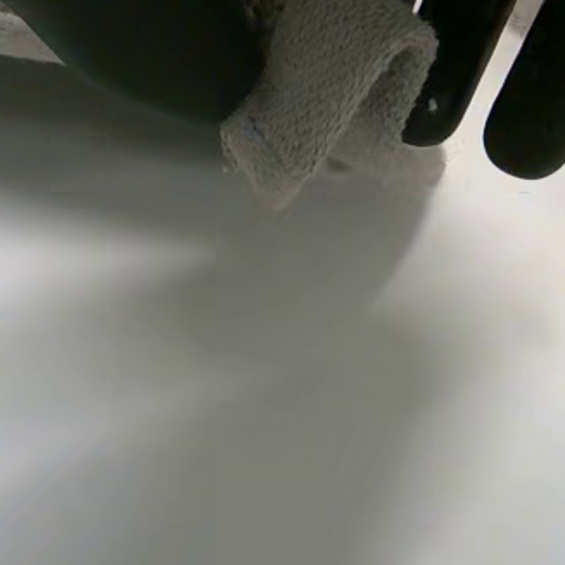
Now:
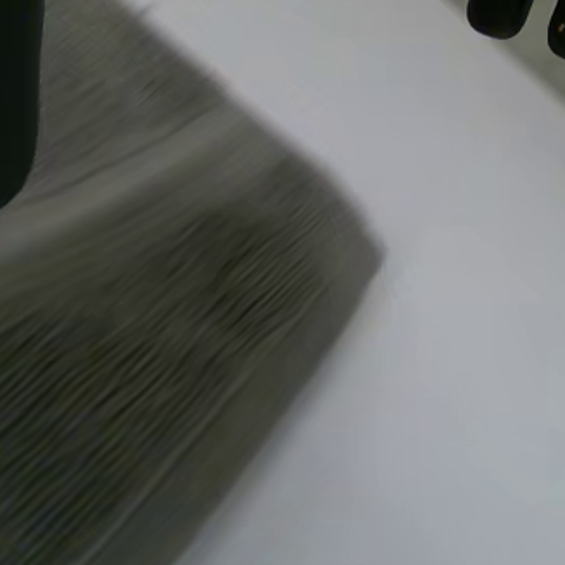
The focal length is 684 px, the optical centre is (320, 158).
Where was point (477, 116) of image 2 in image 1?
out of view
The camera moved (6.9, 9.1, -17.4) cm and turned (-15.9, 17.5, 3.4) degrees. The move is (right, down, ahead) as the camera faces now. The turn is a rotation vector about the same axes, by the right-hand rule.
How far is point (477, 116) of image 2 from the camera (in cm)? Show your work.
In image 1: out of view, so can't triangulate
Estimated depth ≈ 52.5 cm
